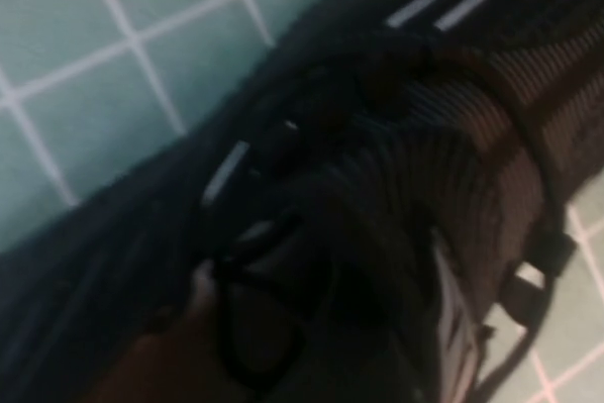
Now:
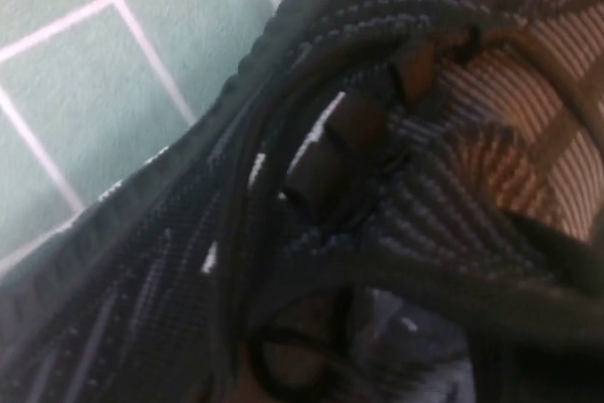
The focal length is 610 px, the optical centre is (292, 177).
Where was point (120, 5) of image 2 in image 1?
[137, 49]
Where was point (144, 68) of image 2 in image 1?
[154, 103]
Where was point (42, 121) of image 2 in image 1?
[61, 146]
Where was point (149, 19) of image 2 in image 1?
[161, 61]
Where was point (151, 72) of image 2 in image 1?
[159, 107]
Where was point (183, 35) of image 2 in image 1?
[189, 76]
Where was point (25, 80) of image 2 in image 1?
[49, 109]
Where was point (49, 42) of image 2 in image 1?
[72, 78]
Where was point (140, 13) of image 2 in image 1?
[153, 56]
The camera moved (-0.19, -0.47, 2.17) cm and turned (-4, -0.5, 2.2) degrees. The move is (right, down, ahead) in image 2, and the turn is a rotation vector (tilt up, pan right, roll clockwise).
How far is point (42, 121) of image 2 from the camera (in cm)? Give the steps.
In image 1: (61, 146)
Lens distortion: small
With the camera's turn undone = (61, 146) rotated by (4, 0.5, -2.2) degrees = (64, 112)
Parallax in x = 64 - 42 = 22 px
Pixels from centre = 64 - 292 = -228 px
Depth = (focal length * move right - pixels from centre * move ahead) / parallax = (610 * (-0.19) - (-228) * 2.17) / 22 = (-115.9 - (-494.76)) / 22 = 378.86 / 22 = 17.2 cm
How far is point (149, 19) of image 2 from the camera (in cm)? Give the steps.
In image 1: (161, 61)
Lens distortion: small
With the camera's turn undone = (161, 61) rotated by (4, 0.5, -2.2) degrees = (159, 22)
Parallax in x = 159 - 149 = 10 px
Pixels from centre = 159 - 292 = -133 px
Depth = (focal length * move right - pixels from centre * move ahead) / parallax = (610 * (-0.19) - (-133) * 2.17) / 10 = (-115.9 - (-288.61)) / 10 = 172.71 / 10 = 17.3 cm
